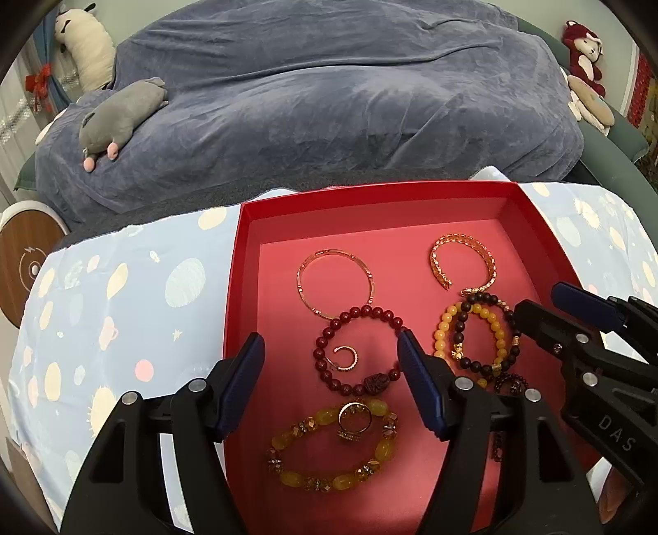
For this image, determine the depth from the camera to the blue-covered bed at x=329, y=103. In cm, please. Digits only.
55.1
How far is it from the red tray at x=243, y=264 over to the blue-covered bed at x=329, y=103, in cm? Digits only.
57.2
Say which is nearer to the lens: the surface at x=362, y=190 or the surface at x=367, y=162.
surface at x=362, y=190
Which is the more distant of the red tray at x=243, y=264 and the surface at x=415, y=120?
surface at x=415, y=120
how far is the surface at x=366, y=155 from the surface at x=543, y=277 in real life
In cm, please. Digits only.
59.1
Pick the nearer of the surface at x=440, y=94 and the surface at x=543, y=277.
surface at x=543, y=277
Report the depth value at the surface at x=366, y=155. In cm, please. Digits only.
64.9
